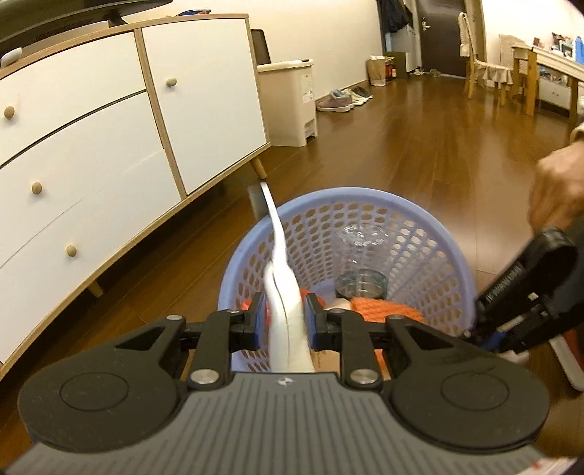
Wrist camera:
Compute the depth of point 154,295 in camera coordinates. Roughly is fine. Approximately 0.57 metres
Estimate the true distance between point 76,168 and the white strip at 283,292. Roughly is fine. Approximately 0.49 metres
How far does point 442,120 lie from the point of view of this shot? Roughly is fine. Approximately 1.33 metres
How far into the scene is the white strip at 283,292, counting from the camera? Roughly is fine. Approximately 0.14 metres
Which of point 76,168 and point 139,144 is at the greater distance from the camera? Point 139,144
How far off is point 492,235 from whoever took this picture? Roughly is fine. Approximately 0.55 metres
